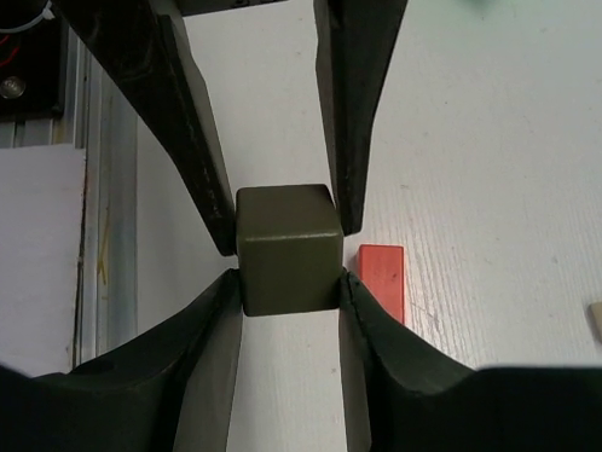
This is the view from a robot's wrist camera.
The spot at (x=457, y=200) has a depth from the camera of 14.0 in.
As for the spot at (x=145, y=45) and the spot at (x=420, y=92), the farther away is the spot at (x=420, y=92).
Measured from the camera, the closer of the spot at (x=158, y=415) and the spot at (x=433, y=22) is the spot at (x=158, y=415).
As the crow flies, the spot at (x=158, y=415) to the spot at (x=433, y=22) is 16.2 in.
